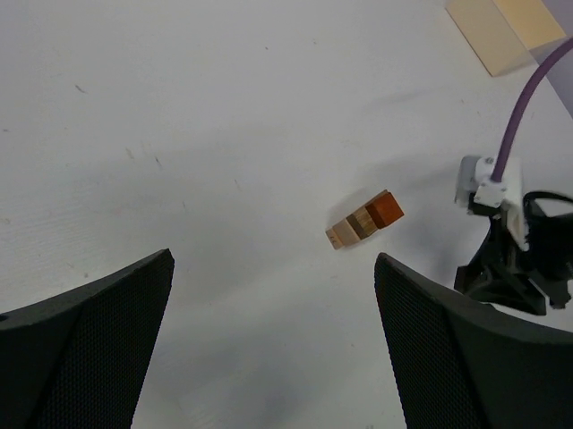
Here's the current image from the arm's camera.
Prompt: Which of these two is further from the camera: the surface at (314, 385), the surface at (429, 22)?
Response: The surface at (429, 22)

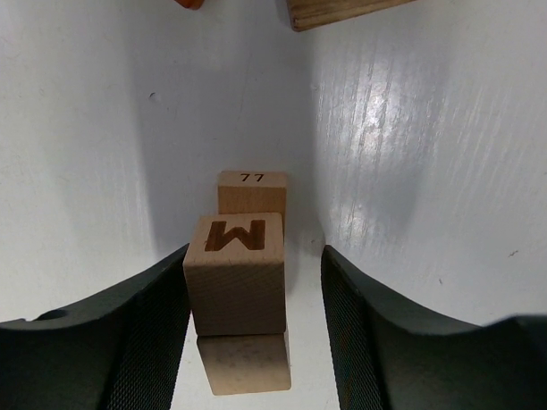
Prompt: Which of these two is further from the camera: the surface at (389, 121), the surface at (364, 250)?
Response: The surface at (364, 250)

